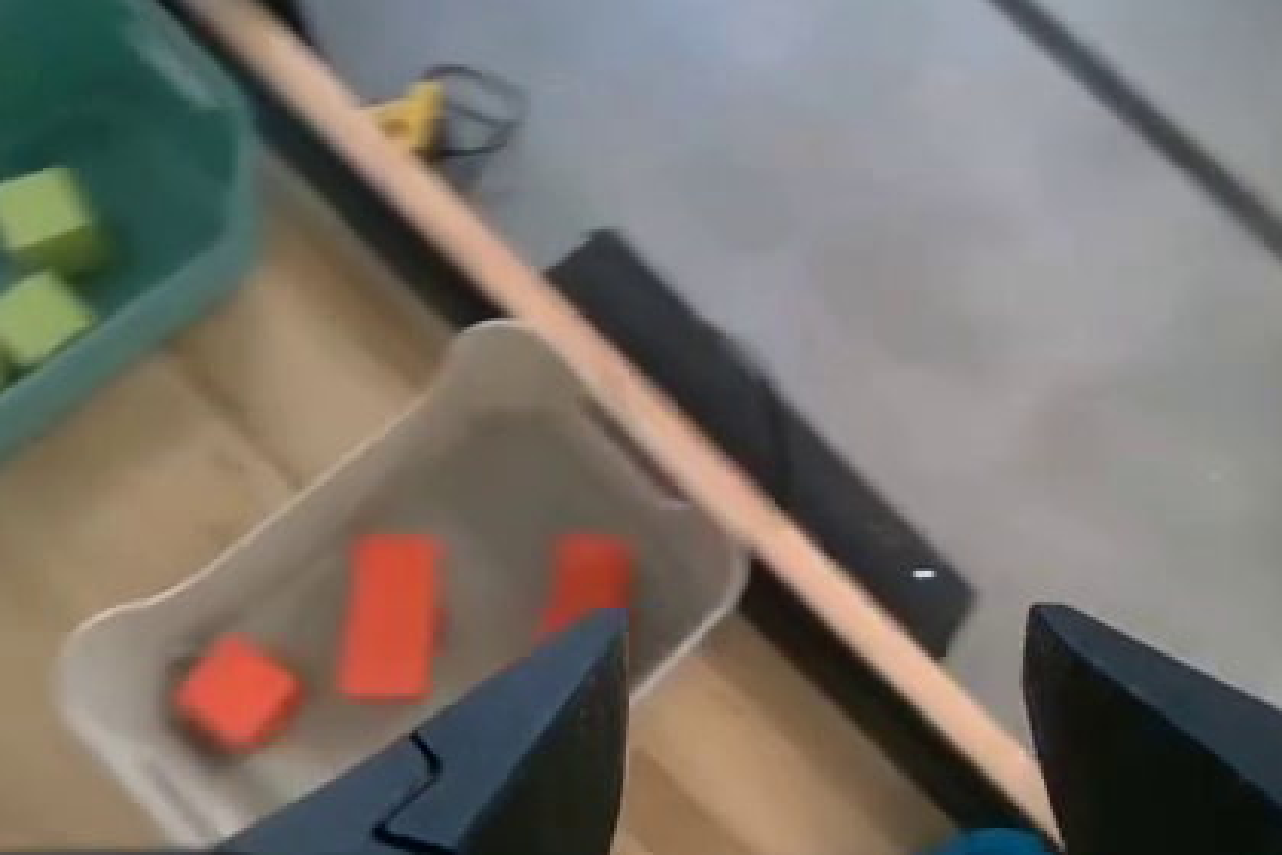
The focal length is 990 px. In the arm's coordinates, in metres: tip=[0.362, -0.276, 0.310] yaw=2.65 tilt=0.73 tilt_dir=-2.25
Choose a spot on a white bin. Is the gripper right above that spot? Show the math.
White bin: pixel (483, 474)
Spot straight below the gripper: (642, 789)
Offset right in the image ≈ -0.074 m
Offset up in the image ≈ 0.128 m
Image right, in the arm's axes = (cos(yaw), sin(yaw)) = (cos(2.65), sin(2.65)) = (-0.882, 0.472)
Image up, in the arm's axes = (-sin(yaw), cos(yaw)) = (-0.472, -0.882)
Move = offset right × image right + offset up × image up = -0.074 × (-0.882, 0.472) + 0.128 × (-0.472, -0.882) = (0.005, -0.148) m
New position = tip + move = (0.362, -0.276) + (0.005, -0.148) = (0.367, -0.424) m
Distance to move = √(0.005² + (-0.148)²) = 0.148 m
Lined up (within 0.02 m)? 0.148 ≥ 0.02, so no
